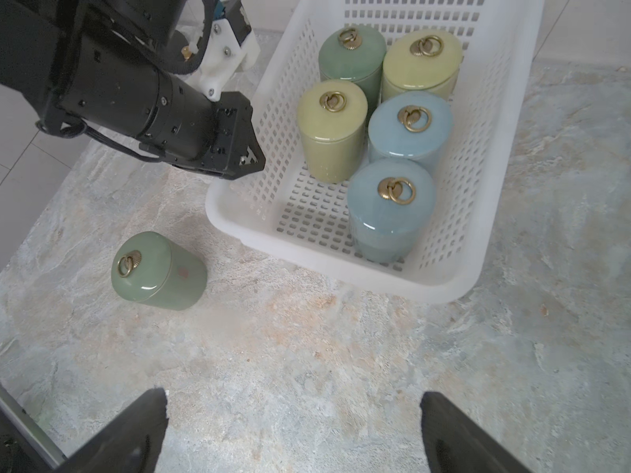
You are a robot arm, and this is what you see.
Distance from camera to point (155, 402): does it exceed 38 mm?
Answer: Yes
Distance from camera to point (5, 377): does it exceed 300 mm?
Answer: Yes
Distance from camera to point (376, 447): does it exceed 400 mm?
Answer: No
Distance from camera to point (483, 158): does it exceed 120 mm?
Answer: Yes
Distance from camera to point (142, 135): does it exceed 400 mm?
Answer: No
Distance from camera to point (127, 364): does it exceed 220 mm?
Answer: Yes
